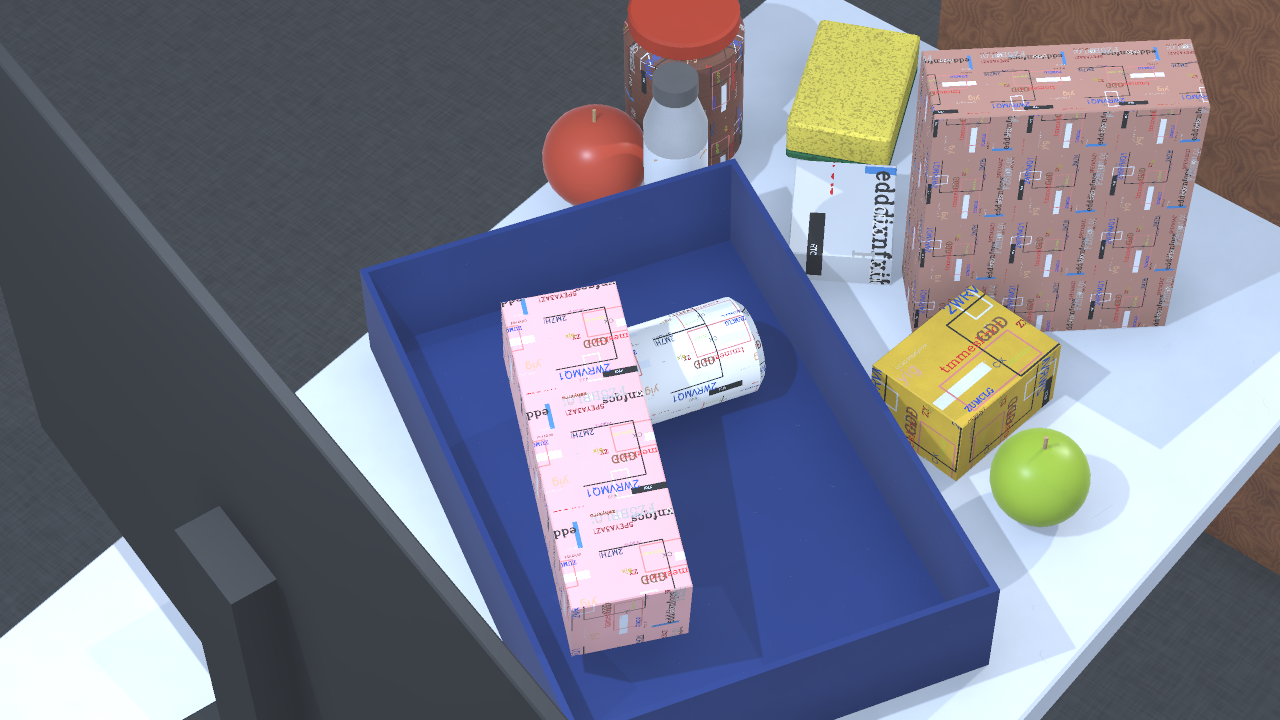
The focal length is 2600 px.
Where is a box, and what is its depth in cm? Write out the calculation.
Position in the image: (967, 380)
Edges: (904, 431), (1029, 324)
Apparent size = √((1029 - 904)² + (431 - 324)²) = 165 px
True size ≈ 10.5 cm
Depth = focal length × true size / apparent size = 2600 × 10.5 / 165 = 165.5 cm
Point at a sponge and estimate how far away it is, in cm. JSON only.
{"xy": [852, 95], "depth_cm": 181.1}
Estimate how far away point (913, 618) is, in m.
1.47
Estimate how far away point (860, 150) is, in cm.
179.5
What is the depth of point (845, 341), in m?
1.60
